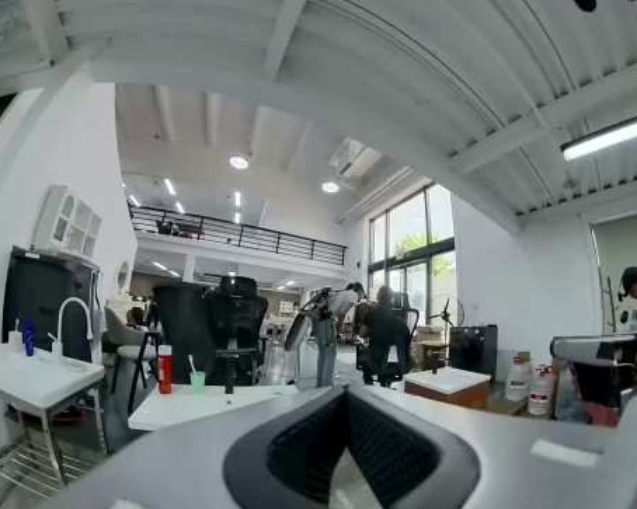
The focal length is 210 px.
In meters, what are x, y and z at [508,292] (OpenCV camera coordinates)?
(3.063, 0.530, 2.591)

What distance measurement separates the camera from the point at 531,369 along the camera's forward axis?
169.5 cm

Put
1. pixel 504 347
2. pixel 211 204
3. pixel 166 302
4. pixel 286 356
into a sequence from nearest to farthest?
pixel 166 302 → pixel 504 347 → pixel 286 356 → pixel 211 204

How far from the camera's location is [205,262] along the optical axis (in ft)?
21.427

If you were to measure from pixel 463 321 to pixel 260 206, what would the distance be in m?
7.471

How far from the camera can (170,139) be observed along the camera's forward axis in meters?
6.030

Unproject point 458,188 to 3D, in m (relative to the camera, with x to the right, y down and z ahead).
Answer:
(1.522, -0.784, 2.044)

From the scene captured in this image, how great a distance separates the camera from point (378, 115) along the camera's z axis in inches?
63.88

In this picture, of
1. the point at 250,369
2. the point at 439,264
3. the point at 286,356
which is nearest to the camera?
the point at 250,369

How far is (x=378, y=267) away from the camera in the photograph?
6.536m

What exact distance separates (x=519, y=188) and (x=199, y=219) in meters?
7.685

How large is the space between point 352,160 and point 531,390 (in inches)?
226.26

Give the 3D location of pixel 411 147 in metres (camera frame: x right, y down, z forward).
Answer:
(0.799, -0.976, 1.708)

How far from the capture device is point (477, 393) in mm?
1055

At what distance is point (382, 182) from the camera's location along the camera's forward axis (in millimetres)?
5928

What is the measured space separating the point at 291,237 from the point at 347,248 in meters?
2.175

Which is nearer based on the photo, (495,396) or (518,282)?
(495,396)

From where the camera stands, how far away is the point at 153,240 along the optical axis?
214.98 inches

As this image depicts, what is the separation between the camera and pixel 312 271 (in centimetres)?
731.0

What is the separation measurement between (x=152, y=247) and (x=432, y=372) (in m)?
7.062

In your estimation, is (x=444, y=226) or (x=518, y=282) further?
(x=444, y=226)

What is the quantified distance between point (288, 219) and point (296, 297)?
11.894 ft

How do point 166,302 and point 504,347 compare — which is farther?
point 504,347
